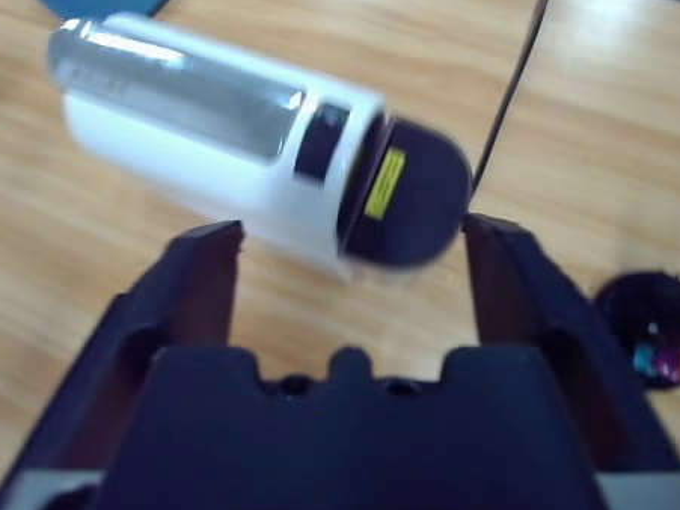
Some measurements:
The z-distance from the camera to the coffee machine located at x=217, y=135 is twenty-six centimetres.
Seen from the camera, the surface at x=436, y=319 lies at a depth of forty-four centimetres.
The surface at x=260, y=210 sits twenty-eight centimetres from the camera.
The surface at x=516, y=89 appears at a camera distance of forty-eight centimetres.
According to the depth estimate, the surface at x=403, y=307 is forty-five centimetres from the camera.
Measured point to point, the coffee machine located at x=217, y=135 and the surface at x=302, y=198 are six centimetres apart.
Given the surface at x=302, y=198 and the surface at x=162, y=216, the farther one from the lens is the surface at x=162, y=216.
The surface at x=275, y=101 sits twenty-six centimetres from the camera.
